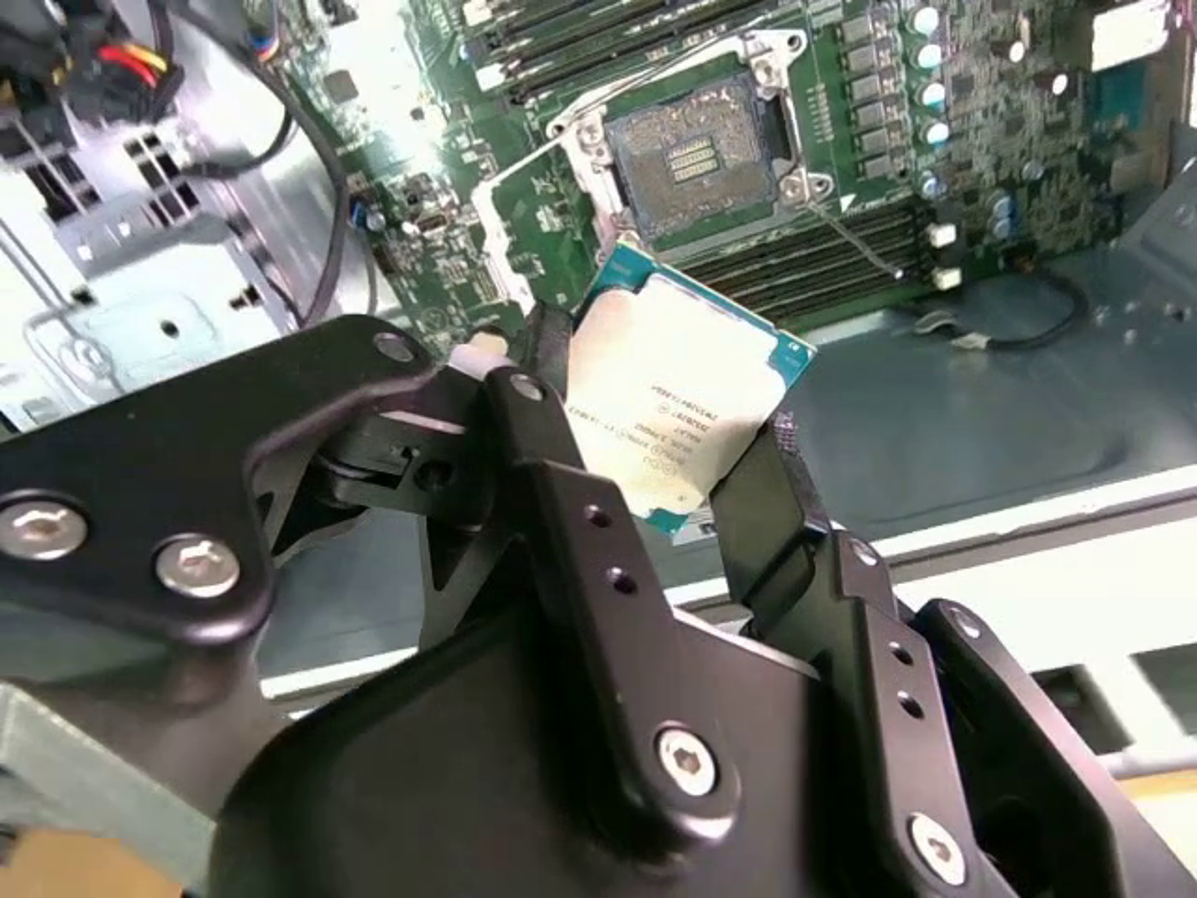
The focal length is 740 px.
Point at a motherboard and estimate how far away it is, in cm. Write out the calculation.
Location: (833, 159)
Opposite edges: (350, 175), (1151, 175)
Apparent size = 1151 − 350 = 801 px
Physical size ≈ 31.0 cm
Depth = focal length × physical size ÷ apparent size = 740 × 31.0 ÷ 801 = 28.6 cm
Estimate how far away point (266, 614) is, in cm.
6.4
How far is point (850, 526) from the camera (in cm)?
23.7
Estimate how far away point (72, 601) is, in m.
0.055
